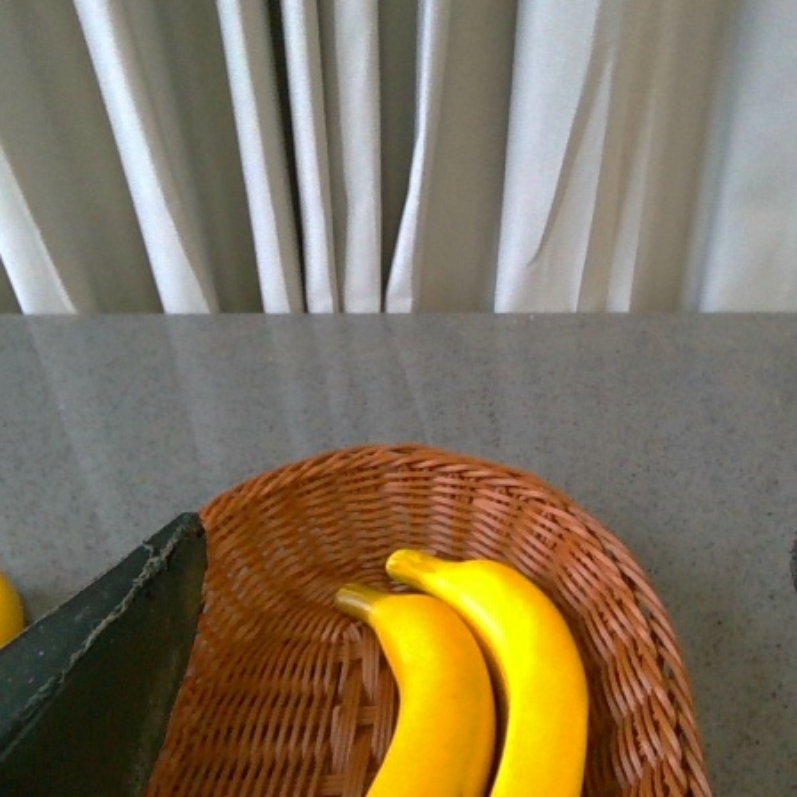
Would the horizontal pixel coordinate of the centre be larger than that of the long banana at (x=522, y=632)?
no
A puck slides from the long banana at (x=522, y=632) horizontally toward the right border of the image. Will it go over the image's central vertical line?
no
